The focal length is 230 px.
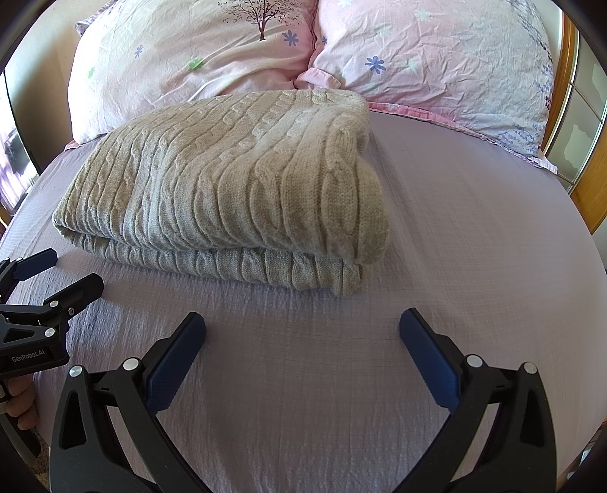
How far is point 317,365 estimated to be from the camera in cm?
9.7

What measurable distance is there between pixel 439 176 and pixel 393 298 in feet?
0.418

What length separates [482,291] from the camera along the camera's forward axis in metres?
0.111

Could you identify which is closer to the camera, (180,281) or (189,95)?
(180,281)

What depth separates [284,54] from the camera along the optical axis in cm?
21.4

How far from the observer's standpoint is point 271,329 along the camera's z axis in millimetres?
108

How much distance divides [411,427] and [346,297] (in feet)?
0.248

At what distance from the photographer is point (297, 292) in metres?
0.118

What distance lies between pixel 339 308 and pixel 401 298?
3.4cm

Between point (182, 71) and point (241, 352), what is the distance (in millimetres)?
309

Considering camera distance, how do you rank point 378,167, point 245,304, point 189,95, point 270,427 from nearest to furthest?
point 270,427 → point 245,304 → point 378,167 → point 189,95

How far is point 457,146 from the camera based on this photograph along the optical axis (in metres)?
0.206

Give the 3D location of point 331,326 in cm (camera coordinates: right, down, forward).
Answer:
(1.3, 3.7, 10.8)

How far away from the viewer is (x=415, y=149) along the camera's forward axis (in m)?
0.194

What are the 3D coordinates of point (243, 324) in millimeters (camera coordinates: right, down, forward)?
(-30, 37, 109)

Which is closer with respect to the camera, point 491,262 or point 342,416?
point 342,416

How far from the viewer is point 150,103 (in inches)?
8.59

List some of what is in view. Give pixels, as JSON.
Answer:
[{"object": "folded beige cable-knit sweater", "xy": [228, 182]}, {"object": "pink floral pillows", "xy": [197, 57]}]
